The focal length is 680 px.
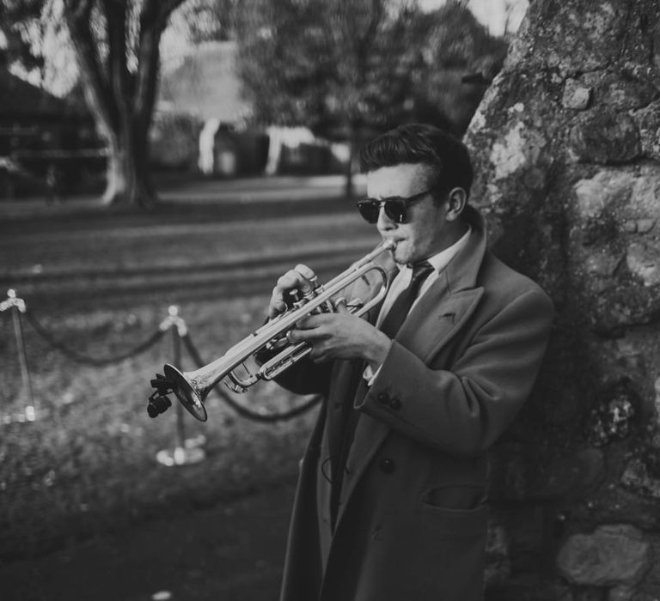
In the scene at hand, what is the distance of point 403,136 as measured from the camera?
2.23 m

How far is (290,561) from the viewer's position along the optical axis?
2559mm

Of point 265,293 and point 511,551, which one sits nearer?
point 511,551

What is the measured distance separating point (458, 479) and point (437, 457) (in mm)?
103

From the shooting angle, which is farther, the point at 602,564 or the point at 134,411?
the point at 134,411

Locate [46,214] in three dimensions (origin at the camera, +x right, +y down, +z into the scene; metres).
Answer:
(-8.46, -2.58, 20.28)

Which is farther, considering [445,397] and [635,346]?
[635,346]

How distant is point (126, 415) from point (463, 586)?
14.5 ft

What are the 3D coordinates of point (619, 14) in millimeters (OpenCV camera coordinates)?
(1089, -1079, 2557)

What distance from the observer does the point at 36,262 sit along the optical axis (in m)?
12.4

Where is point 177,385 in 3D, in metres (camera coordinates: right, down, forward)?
(-0.52, 0.29, 2.33)

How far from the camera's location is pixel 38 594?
11.9 feet

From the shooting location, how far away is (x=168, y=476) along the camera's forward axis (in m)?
4.98

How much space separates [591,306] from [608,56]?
0.96 metres

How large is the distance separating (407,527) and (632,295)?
1.26m

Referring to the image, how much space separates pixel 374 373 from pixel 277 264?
1079 cm

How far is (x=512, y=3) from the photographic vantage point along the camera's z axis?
4.10m

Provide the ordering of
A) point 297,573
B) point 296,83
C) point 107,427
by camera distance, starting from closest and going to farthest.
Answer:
point 297,573 < point 107,427 < point 296,83

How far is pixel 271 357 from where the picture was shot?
96.3 inches

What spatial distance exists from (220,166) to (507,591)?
43906 millimetres

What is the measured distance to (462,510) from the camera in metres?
2.20

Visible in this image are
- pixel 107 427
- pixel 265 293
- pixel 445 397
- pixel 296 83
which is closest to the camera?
pixel 445 397

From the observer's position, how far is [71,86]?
20.6 meters
